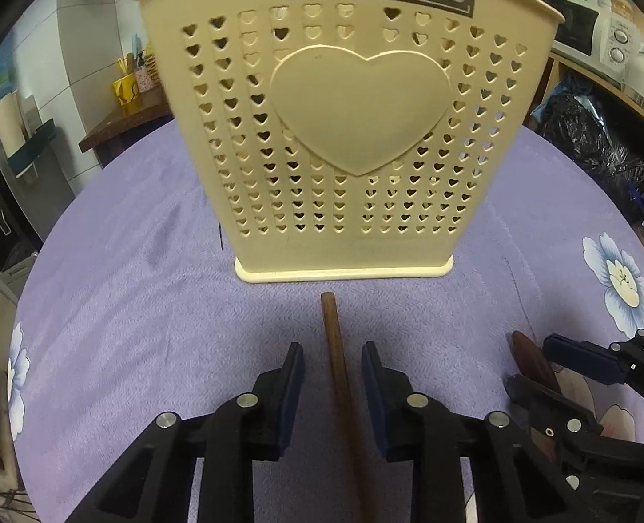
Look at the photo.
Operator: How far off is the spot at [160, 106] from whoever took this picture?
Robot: 51.1 centimeters or so.
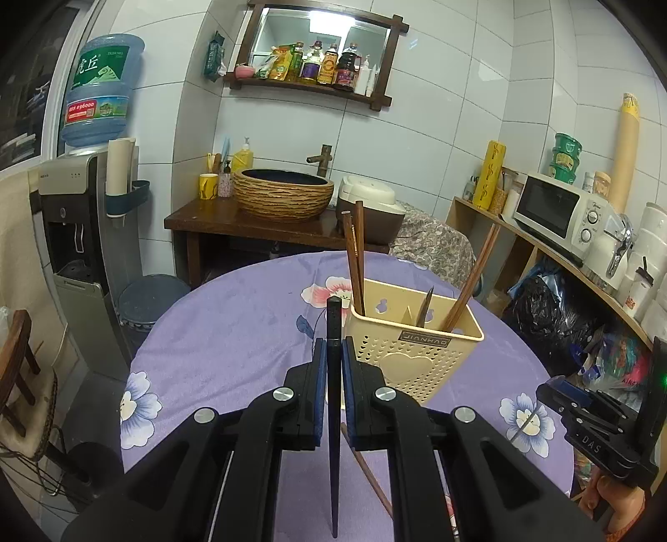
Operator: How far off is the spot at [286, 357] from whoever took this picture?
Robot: 35.1 centimeters or so.
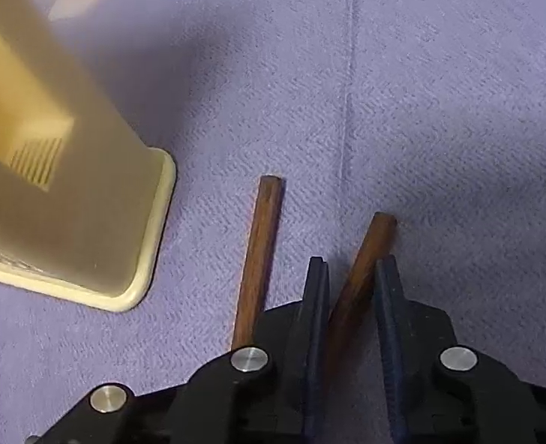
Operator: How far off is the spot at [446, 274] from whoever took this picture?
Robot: 12.4 centimeters or so.
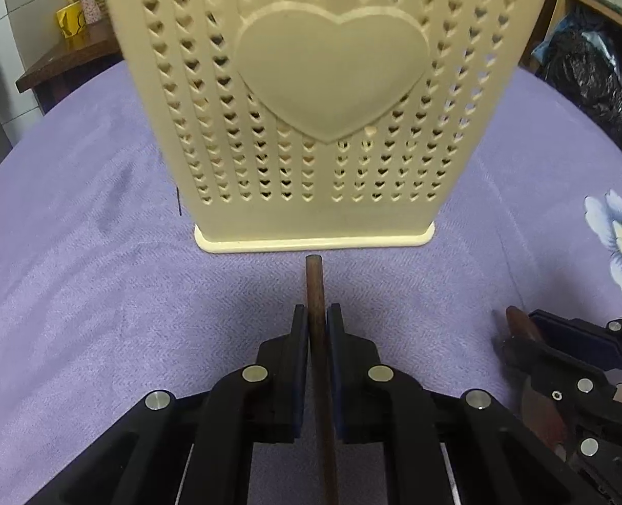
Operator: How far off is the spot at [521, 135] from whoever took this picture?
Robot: 23.6 centimeters or so.
